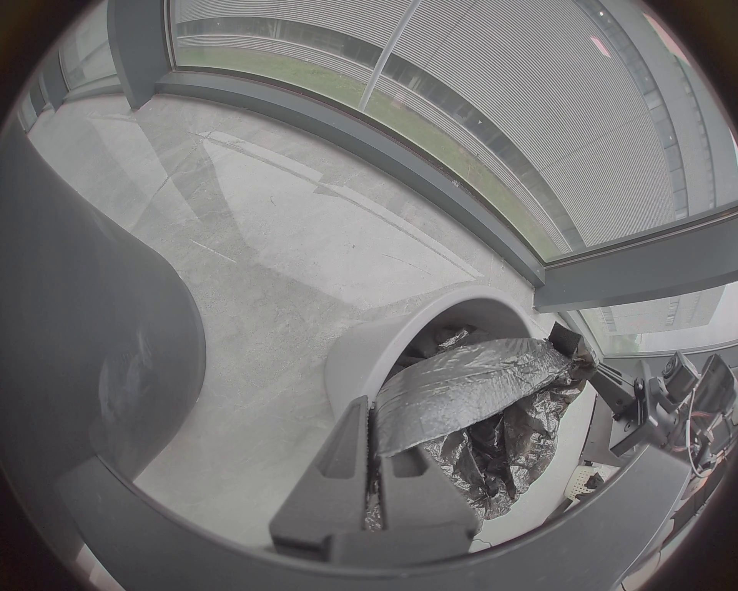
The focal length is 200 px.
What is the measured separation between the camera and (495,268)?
1.596 feet

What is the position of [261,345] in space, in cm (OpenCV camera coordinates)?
(-17.0, 7.7, 28.2)

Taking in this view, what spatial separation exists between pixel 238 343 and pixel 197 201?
9.97 inches

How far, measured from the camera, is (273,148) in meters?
0.306

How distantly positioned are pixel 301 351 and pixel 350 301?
4.57 inches

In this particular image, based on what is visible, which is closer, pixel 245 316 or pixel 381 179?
pixel 245 316

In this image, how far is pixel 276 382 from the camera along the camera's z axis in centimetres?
28.3

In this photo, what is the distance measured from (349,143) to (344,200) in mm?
135

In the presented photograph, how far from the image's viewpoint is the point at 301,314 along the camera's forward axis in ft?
1.018

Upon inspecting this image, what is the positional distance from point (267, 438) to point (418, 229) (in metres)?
0.487

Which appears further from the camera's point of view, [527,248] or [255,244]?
[527,248]

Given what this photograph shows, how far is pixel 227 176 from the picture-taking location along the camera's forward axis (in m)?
0.273

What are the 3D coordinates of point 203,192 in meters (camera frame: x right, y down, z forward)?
(-0.287, -0.179, 0.255)

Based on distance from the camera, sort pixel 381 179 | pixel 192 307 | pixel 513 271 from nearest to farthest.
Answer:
pixel 192 307 → pixel 381 179 → pixel 513 271

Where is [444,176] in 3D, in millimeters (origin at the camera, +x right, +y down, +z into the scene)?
(178, -283, 410)

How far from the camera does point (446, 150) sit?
0.392m

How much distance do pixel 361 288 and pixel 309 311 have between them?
0.320 feet

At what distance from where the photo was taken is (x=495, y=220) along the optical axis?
0.462 m

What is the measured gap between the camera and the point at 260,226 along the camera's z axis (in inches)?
11.65

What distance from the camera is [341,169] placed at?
0.355 m

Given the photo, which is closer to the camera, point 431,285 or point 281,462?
point 281,462

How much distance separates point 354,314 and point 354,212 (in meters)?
0.188

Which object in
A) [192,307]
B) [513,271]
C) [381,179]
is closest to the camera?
[192,307]
